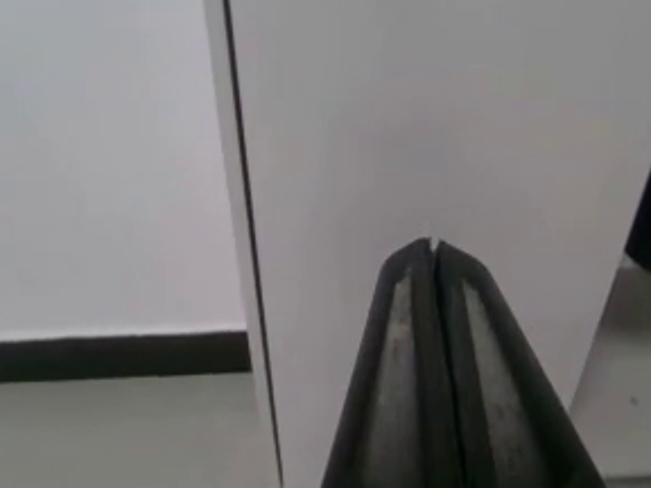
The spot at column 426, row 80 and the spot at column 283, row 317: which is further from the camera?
spot at column 283, row 317

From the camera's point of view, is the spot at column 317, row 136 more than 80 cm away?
No

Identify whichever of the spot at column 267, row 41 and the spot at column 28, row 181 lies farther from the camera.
spot at column 28, row 181

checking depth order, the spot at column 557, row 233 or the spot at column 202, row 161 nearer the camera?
spot at column 557, row 233

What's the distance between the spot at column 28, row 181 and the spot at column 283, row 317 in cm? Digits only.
35.9

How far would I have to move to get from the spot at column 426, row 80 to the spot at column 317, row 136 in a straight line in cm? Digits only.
5.9

